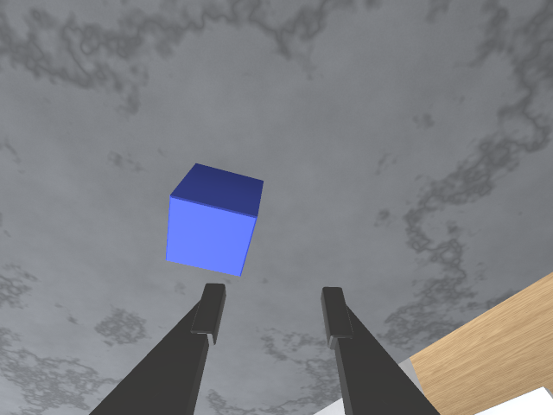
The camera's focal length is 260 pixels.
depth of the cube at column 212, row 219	6.4 inches
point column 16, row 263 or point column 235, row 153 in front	point column 235, row 153
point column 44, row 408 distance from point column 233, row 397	13.0 inches
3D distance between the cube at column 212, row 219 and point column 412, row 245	7.1 inches
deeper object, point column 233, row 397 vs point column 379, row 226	point column 233, row 397
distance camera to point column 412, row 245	9.3 inches
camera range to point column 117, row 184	8.4 inches
